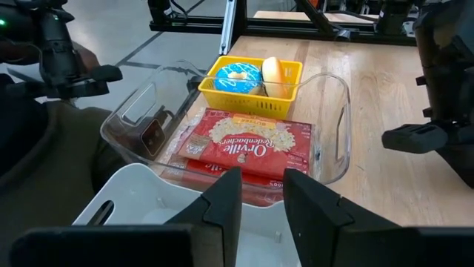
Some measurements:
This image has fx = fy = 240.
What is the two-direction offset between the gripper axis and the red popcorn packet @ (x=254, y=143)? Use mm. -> right: 9, down: 61
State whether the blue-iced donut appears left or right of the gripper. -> left
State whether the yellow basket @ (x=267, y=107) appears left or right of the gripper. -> right
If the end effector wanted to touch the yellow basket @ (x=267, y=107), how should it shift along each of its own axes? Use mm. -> right: 34, down: 34, forward: 261
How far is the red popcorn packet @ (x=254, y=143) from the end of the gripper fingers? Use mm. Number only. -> 193
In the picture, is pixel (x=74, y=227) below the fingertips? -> yes
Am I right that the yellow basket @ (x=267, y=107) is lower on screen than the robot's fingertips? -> no
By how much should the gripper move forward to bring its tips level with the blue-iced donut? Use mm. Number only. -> 314
